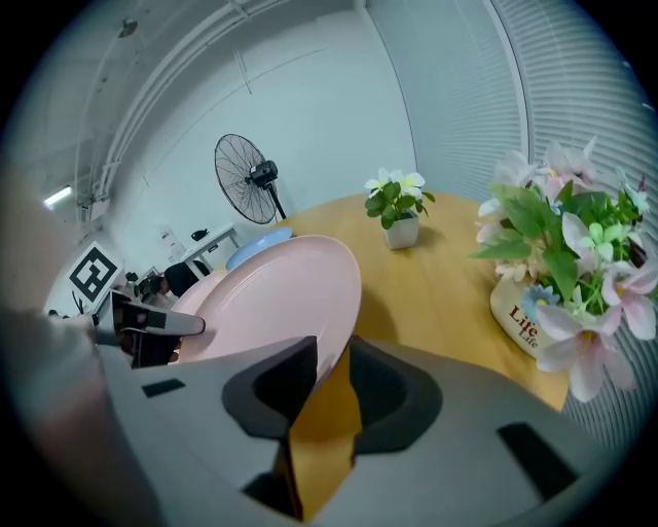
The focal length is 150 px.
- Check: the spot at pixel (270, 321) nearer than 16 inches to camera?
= yes
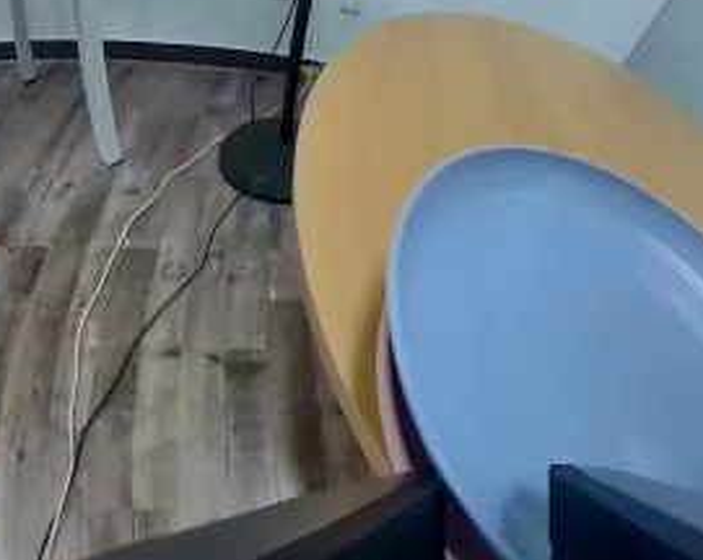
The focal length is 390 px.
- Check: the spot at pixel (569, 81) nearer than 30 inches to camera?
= yes
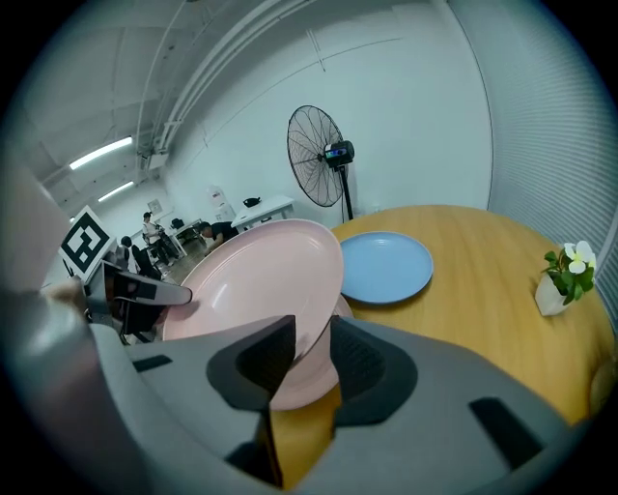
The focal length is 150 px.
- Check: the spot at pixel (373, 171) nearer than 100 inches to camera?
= yes
